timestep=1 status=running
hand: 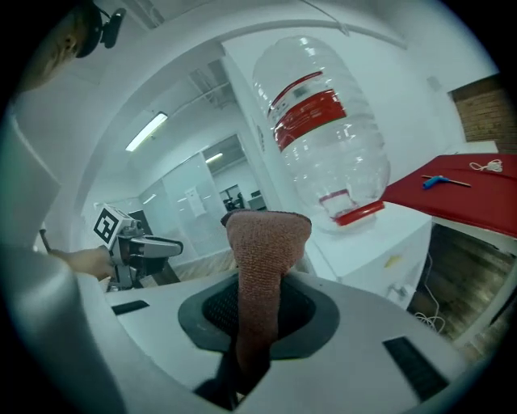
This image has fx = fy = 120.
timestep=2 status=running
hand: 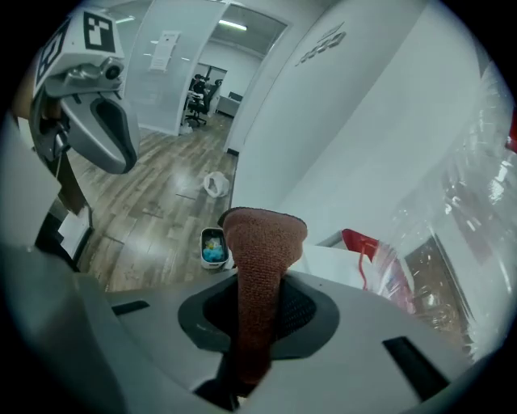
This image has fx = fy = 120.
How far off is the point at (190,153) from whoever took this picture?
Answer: Roughly 154 cm
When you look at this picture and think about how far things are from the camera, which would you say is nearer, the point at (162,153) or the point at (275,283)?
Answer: The point at (275,283)
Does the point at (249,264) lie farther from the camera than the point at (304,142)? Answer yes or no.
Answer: No
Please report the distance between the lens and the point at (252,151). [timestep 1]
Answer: Roughly 236 cm
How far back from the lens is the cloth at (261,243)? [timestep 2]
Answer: Roughly 9 cm
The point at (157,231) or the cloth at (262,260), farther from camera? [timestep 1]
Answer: The point at (157,231)
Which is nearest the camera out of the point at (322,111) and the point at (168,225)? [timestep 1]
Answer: The point at (322,111)
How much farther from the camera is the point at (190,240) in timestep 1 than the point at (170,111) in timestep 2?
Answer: 137 cm
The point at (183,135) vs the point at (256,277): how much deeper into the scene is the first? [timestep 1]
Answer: Roughly 221 cm
